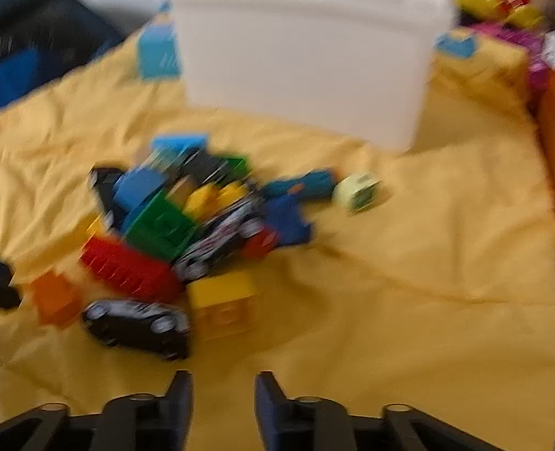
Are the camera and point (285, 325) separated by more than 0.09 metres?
yes
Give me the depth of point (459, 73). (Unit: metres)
0.464 metres
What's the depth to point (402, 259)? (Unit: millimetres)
257 millimetres
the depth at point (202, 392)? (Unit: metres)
0.192 metres
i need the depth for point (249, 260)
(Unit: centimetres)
25.5 centimetres
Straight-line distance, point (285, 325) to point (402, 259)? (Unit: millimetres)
91 millimetres
